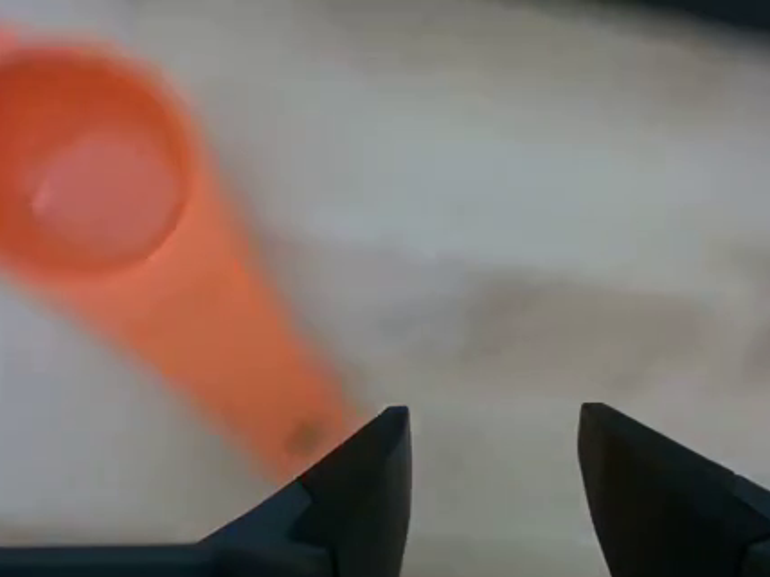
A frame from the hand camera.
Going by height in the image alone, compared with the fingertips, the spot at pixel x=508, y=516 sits lower.
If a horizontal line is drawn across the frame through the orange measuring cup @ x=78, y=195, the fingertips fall below it.
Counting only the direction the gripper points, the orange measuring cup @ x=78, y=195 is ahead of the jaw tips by 2.3 inches.
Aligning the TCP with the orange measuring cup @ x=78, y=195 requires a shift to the left.
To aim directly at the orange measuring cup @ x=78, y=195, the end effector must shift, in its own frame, up.
